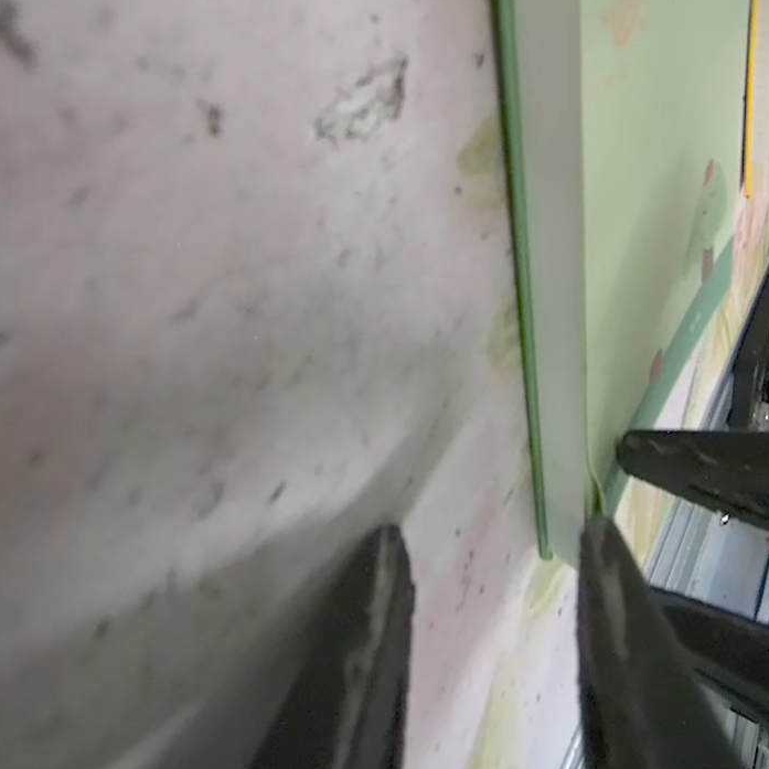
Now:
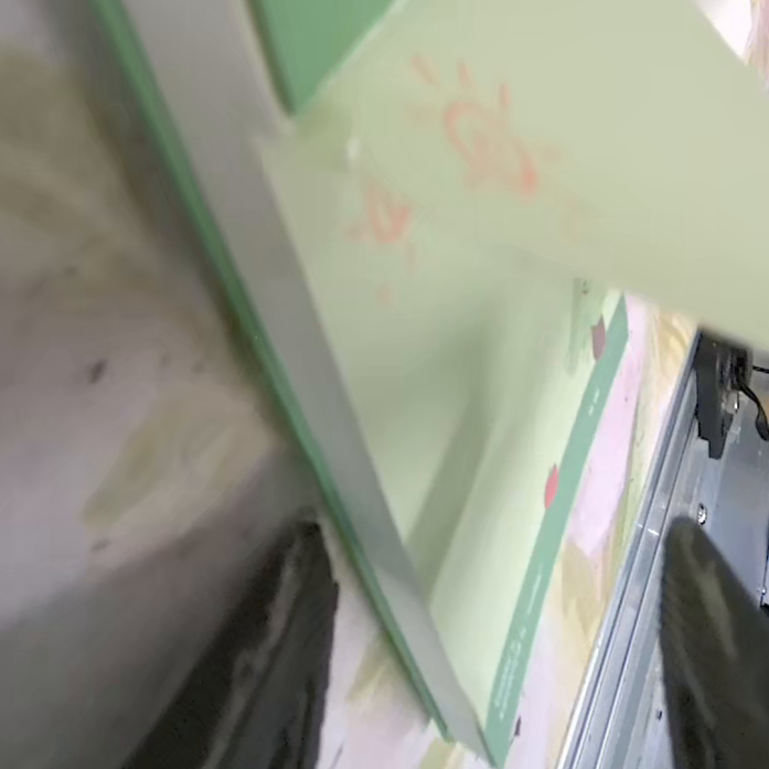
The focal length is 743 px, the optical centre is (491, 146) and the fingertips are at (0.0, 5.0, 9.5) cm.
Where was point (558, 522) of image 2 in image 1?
[658, 401]
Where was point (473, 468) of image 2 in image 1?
[626, 308]
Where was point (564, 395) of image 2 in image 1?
[679, 296]
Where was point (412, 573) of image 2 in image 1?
[584, 354]
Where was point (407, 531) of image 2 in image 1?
[590, 321]
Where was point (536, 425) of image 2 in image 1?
[662, 308]
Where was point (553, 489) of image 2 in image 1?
[657, 369]
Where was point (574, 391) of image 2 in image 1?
[684, 298]
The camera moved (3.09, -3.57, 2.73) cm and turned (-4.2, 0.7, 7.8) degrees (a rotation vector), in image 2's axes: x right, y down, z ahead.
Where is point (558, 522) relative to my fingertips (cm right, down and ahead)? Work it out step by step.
Match in image 1: (658, 401)
Lens distortion: small
With the camera's turn undone = (658, 401) rotated by (4.2, -0.7, -7.8) degrees = (674, 317)
Disparity in y = 317 − 522 = -205 px
Pixels from centre = 317 − 146 = 171 px
Depth = (focal length × move down − pixels from centre × move ahead) / disparity = (743 × (-3.57) − 171 × 2.73) / (-205) = (-2652.51 − 466.83) / (-205) = -3119.34 / (-205) = 15.2 cm
Right of the camera ≈ 1.4 cm
Down from the camera ≈ 7.2 cm
From the fingertips = (right, down, depth) − fingertips = (1.4, 7.2, 15.2) − (0.0, 5.0, 9.5) = (1.4, 2.2, 5.7) cm
Is that point where the fingertips would close? no
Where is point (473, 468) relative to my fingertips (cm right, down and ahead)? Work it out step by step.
Match in image 1: (626, 308)
Lens distortion: small
With the camera's turn undone = (626, 308) rotated by (4.2, -0.7, -7.8) degrees = (632, 233)
Disparity in y = 233 − 468 = -235 px
Pixels from centre = 233 − 146 = 87 px
Depth = (focal length × move down − pixels from centre × move ahead) / disparity = (743 × (-3.57) − 87 × 2.73) / (-235) = (-2652.51 − 237.51) / (-235) = -2890.02 / (-235) = 12.3 cm
Right of the camera ≈ -0.3 cm
Down from the camera ≈ 5.0 cm
From the fingertips = (right, down, depth) − fingertips = (-0.3, 5.0, 12.3) − (0.0, 5.0, 9.5) = (-0.3, 0.0, 2.8) cm
Is that point where the fingertips would close? no
